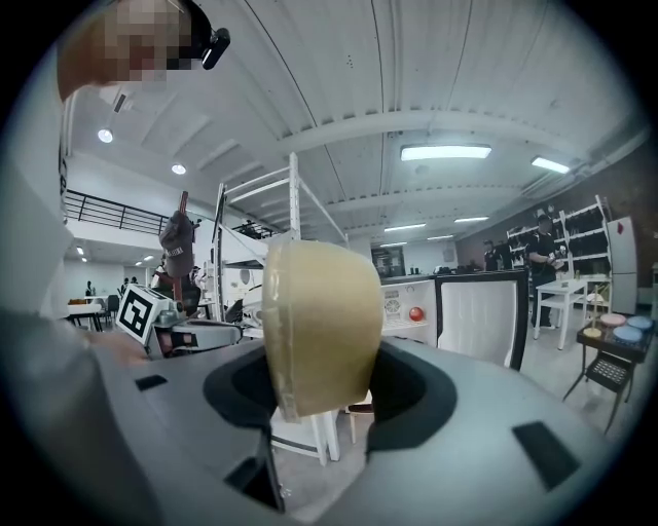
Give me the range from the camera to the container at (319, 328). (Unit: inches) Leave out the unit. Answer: 3.0
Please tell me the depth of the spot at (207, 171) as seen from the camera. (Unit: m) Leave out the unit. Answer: 2.016
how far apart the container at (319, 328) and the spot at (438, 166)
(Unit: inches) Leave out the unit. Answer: 124.0
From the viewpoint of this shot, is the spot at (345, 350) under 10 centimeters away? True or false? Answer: true
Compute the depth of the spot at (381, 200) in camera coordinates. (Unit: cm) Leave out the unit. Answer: 309.3
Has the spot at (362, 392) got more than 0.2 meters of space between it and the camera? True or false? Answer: false
